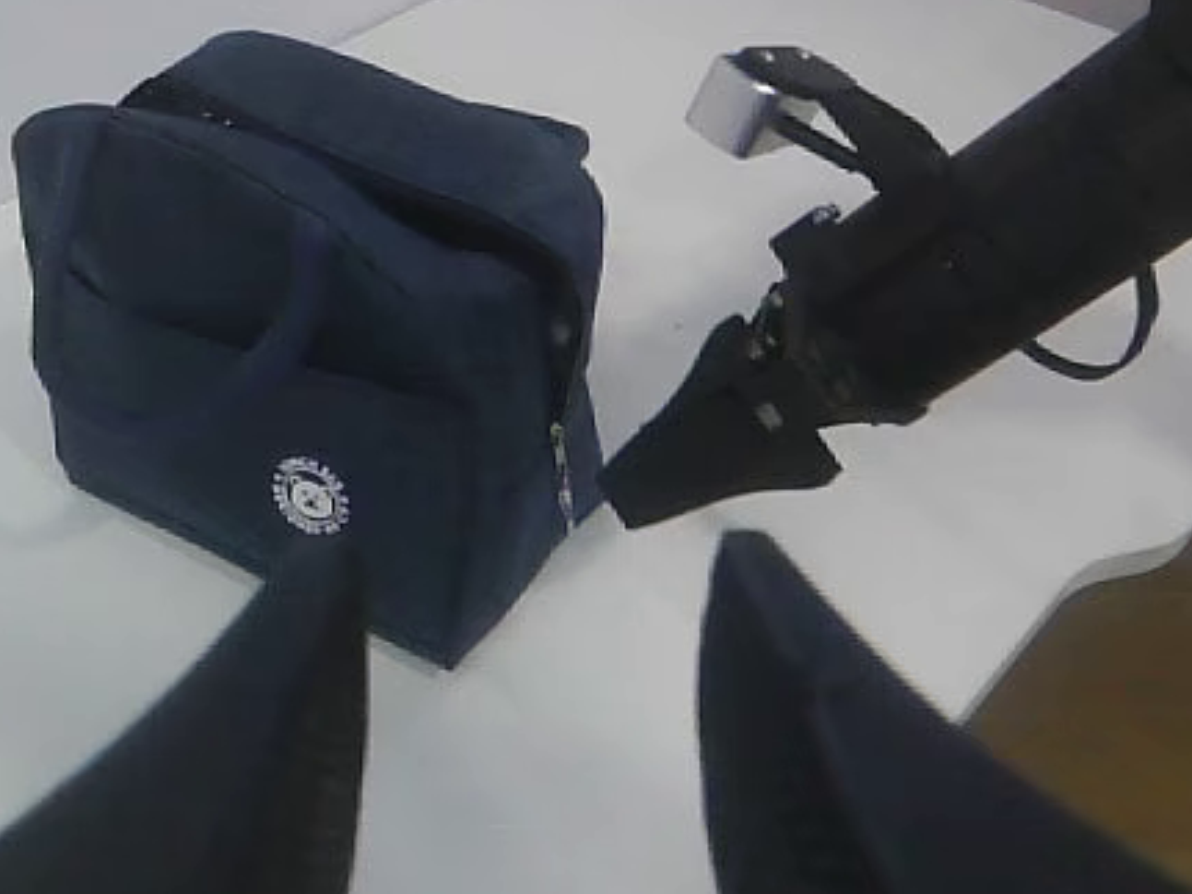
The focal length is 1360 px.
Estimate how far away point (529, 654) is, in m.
0.54
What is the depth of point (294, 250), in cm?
44.6
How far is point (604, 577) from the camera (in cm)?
57.2
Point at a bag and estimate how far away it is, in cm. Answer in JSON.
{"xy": [316, 319], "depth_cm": 45.0}
